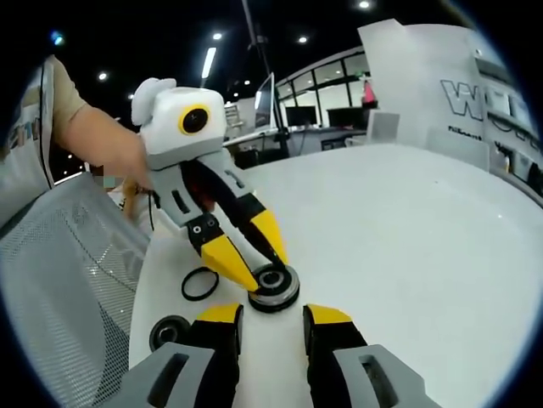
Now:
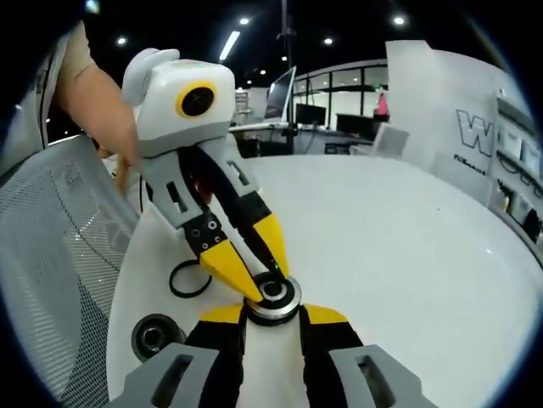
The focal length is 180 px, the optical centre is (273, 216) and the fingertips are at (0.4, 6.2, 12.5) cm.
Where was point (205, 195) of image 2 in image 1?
[209, 205]
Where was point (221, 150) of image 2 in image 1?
[219, 163]
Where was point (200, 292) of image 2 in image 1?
[209, 294]
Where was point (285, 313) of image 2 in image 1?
[284, 297]
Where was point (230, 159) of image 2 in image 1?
[227, 169]
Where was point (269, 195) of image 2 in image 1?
[266, 199]
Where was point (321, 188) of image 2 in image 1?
[315, 184]
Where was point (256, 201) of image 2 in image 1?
[252, 200]
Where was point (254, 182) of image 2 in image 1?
[249, 185]
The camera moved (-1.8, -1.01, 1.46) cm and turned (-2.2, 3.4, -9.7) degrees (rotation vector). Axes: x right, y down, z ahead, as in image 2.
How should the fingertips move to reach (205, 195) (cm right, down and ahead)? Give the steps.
Same point in image 1: (209, 205)
Lens distortion: small
Corrected for the turn = (209, 205) rotated by (2.2, -3.4, 9.7) degrees = (200, 186)
Shift in y = 186 - 195 = -9 px, too small to triangulate
Depth by eye ≈ 16.3 cm
Right of the camera ≈ -6.5 cm
Down from the camera ≈ -2.0 cm
Offset = (right, down, depth) - fingertips = (-6.5, -2.0, 16.3) - (0.4, 6.2, 12.5) = (-6.9, -8.2, 3.8) cm
Would the fingertips close on that exact spot? no
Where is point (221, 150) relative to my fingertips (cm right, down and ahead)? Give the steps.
Same point in image 1: (219, 163)
Lens distortion: small
Corrected for the turn = (219, 163) rotated by (2.2, -3.4, 9.7) degrees = (217, 145)
Shift in y = 145 - 150 = -5 px, too small to triangulate
Depth by eye ≈ 13.5 cm
Right of the camera ≈ -4.2 cm
Down from the camera ≈ -5.4 cm
Offset = (right, down, depth) - fingertips = (-4.2, -5.4, 13.5) - (0.4, 6.2, 12.5) = (-4.6, -11.6, 1.0) cm
Would the fingertips close on that exact spot? no
